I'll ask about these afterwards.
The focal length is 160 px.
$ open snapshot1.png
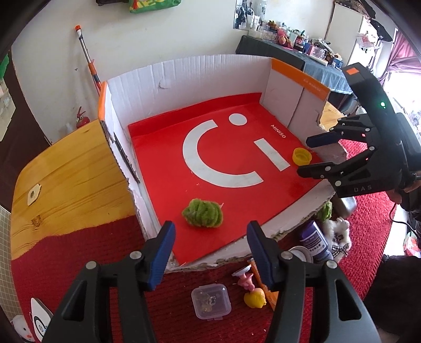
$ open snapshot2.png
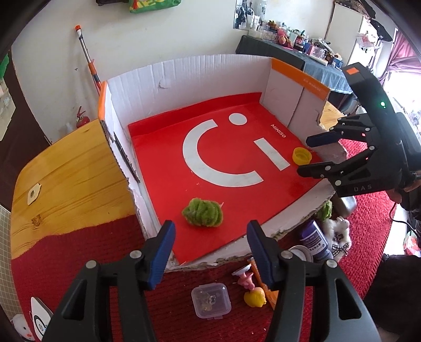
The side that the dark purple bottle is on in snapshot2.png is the right.
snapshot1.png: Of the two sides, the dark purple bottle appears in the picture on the right.
